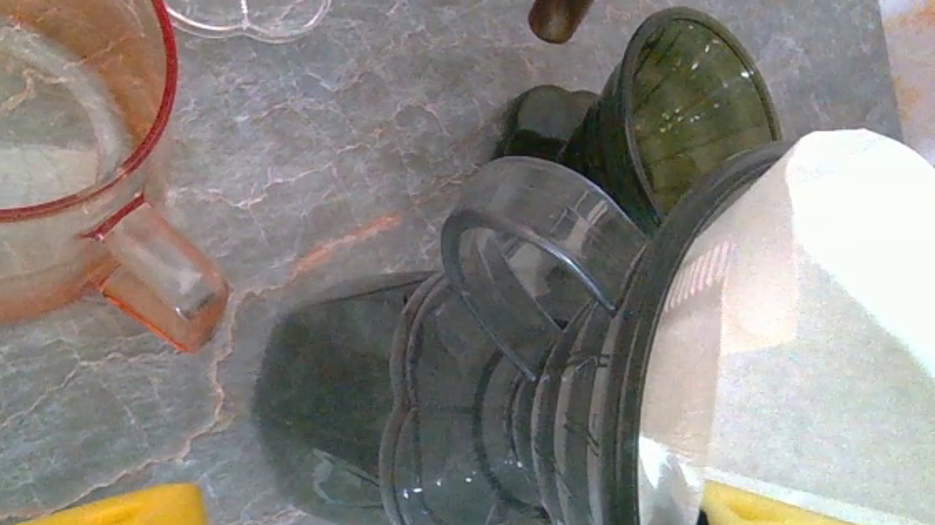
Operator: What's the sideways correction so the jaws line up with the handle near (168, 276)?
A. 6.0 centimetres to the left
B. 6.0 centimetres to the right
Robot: A.
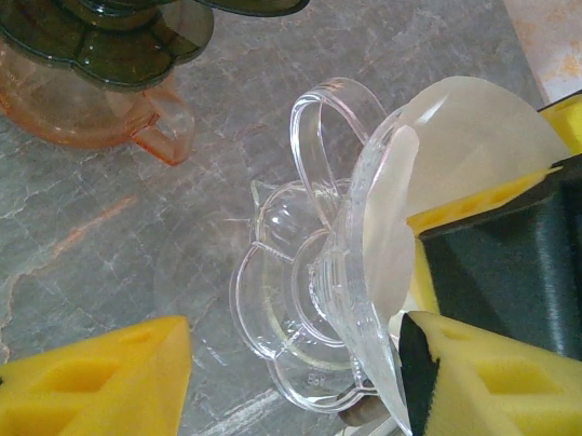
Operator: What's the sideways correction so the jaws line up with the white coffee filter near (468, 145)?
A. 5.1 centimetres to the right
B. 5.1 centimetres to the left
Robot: A.
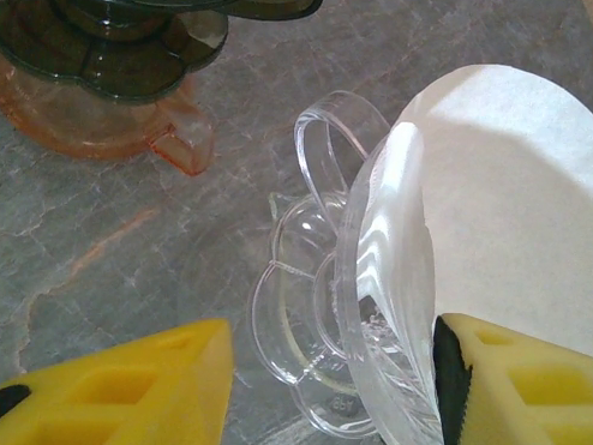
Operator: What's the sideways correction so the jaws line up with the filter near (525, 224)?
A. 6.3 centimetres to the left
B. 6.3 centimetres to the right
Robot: B.
